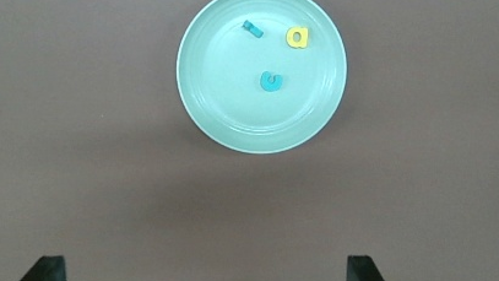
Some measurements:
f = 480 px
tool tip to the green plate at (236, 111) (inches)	16
